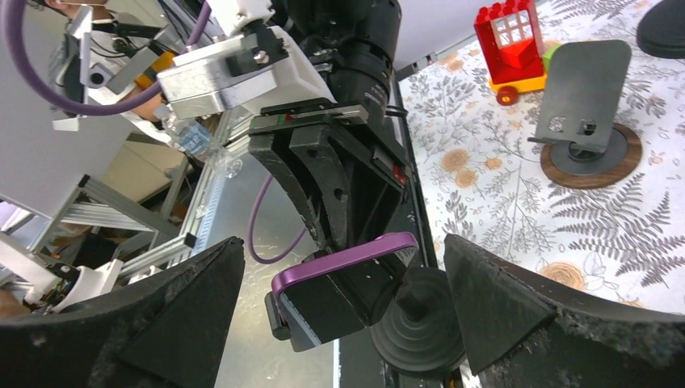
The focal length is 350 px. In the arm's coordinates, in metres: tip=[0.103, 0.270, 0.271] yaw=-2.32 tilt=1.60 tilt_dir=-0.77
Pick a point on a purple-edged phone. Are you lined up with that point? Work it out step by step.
Purple-edged phone: pixel (334, 291)
Going straight down, the gripper lands at: (356, 252)
Error right in the image ≈ -0.021 m
Error up in the image ≈ -0.007 m
Image right, in the arm's axes = (cos(yaw), sin(yaw)) = (cos(-2.32), sin(-2.32)) = (-0.681, -0.732)
Image up, in the arm's axes = (-sin(yaw), cos(yaw)) = (0.732, -0.681)
Move = error right * image right + error up * image up = -0.021 * (-0.681, -0.732) + (-0.007) * (0.732, -0.681) = (0.009, 0.020) m
Target = tip + move = (0.103, 0.270) + (0.009, 0.020) = (0.112, 0.290) m
Length of the move = sqrt(0.009^2 + 0.020^2) = 0.022 m
Lined up (within 0.02 m)? 0.022 >= 0.02, so no
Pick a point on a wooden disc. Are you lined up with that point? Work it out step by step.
Wooden disc: pixel (598, 181)
Going straight down, the gripper lands at: (356, 252)
Error right in the image ≈ 0.149 m
Error up in the image ≈ 0.169 m
Image right, in the arm's axes = (cos(yaw), sin(yaw)) = (cos(-2.32), sin(-2.32)) = (-0.681, -0.732)
Image up, in the arm's axes = (-sin(yaw), cos(yaw)) = (0.732, -0.681)
Move = error right * image right + error up * image up = 0.149 * (-0.681, -0.732) + 0.169 * (0.732, -0.681) = (0.022, -0.224) m
Target = tip + move = (0.103, 0.270) + (0.022, -0.224) = (0.125, 0.046) m
Length of the move = sqrt(0.022^2 + (-0.224)^2) = 0.225 m
Lined up (within 0.02 m)? 0.225 >= 0.02, so no
